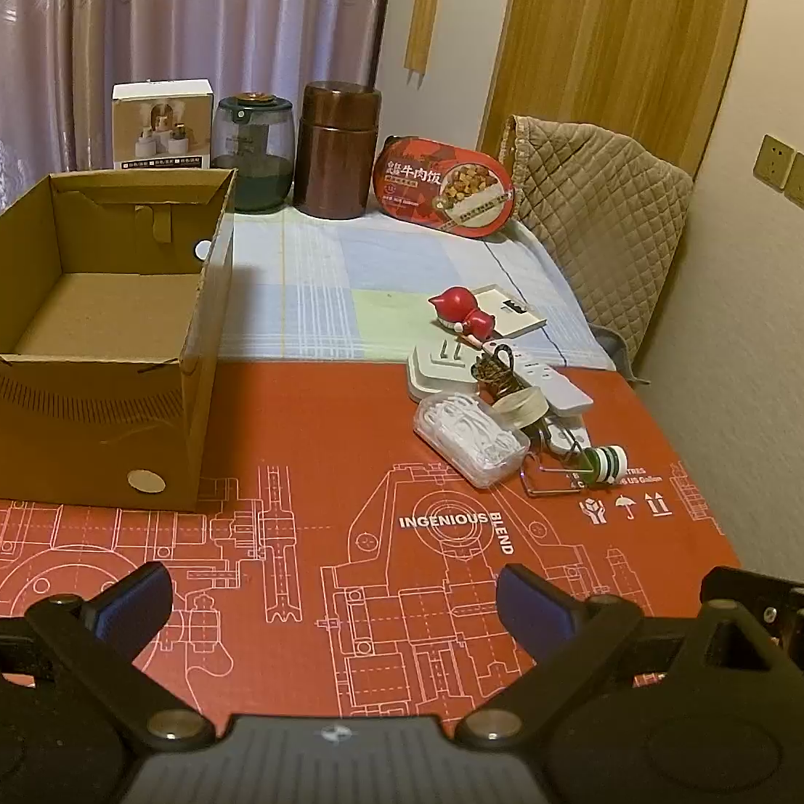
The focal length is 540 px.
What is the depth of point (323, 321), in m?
0.548
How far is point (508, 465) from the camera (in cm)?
41.0
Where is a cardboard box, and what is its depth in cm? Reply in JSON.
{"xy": [52, 370], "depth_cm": 26.7}
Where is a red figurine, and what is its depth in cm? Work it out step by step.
Position in the image: (456, 308)
Edge pixels: (442, 293), (485, 340)
Size in the image = √((485 − 442)² + (340 − 293)²) = 64 px
Physical size ≈ 6.6 cm
Distance = focal length × physical size ÷ size in the image = 540 × 6.6 ÷ 64 = 55.7 cm
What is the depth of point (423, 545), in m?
0.368
